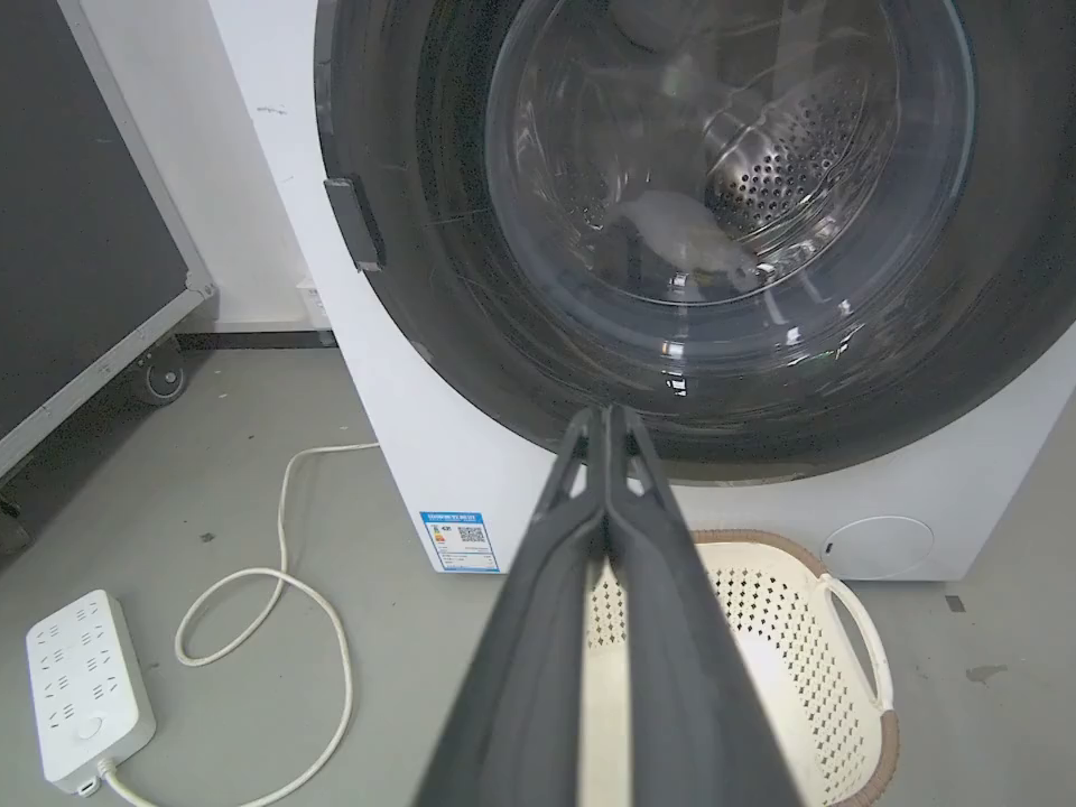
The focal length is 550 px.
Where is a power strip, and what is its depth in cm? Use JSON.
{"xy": [85, 685], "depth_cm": 56.9}
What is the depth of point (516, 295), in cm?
40.5
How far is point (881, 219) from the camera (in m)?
0.38
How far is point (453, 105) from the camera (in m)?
0.33
